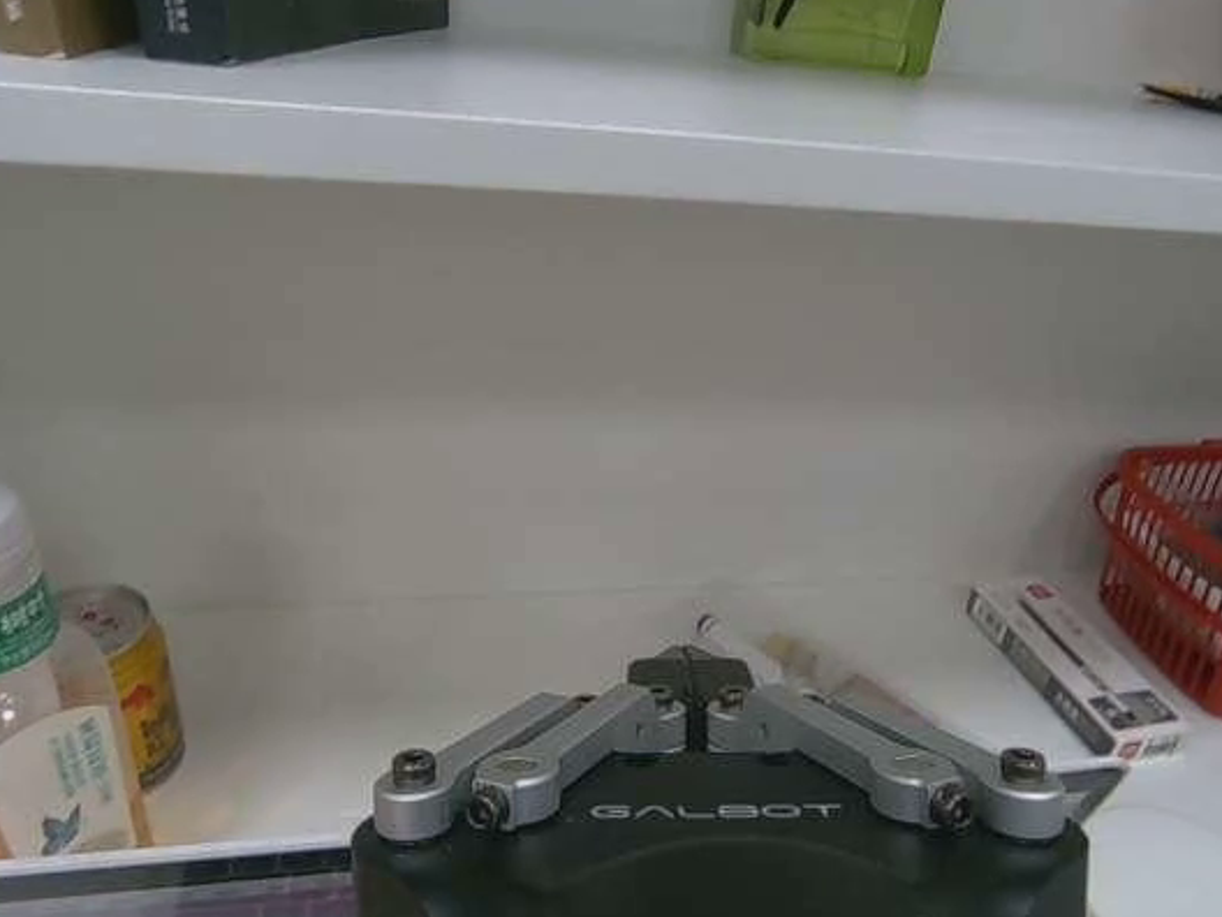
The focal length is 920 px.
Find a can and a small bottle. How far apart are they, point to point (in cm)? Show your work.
Can: at (119, 619), depth ≈ 42.2 cm
Small bottle: at (17, 728), depth ≈ 31.5 cm
Difference in the image plane ≈ 3.2 cm
Depth difference = 42.2 - 31.5 = 10.7 cm
Straight-line distance = √(difference in the image plane² + depth difference²) = √(3.2² + 10.7²) = 11.2 cm
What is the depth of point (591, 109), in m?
0.258
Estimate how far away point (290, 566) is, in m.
0.556
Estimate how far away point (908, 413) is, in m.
0.594
